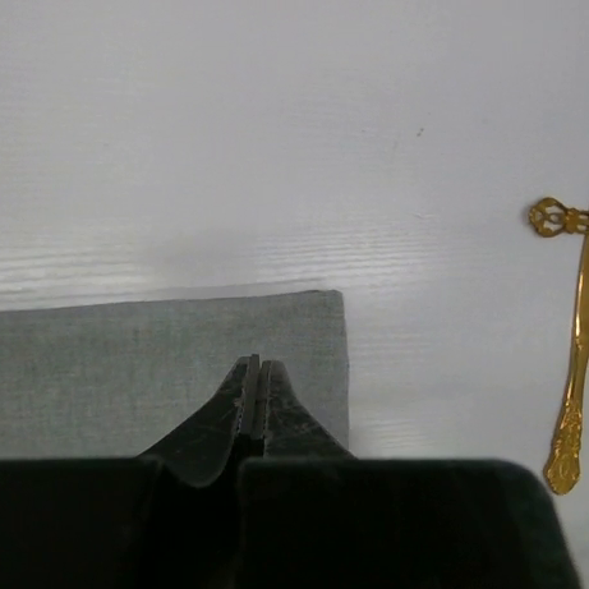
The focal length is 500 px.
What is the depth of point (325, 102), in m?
0.286
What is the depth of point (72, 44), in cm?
25.8
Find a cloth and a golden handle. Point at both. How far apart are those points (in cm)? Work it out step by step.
Cloth: pixel (77, 382), depth ≈ 27.2 cm
Golden handle: pixel (562, 472), depth ≈ 33.7 cm
Difference in the image plane ≈ 31.1 cm
Depth difference = 33.7 - 27.2 = 6.5 cm
Distance = √(difference in the image plane² + depth difference²) = √(31.1² + 6.5²) = 31.8 cm
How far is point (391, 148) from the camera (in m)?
0.297
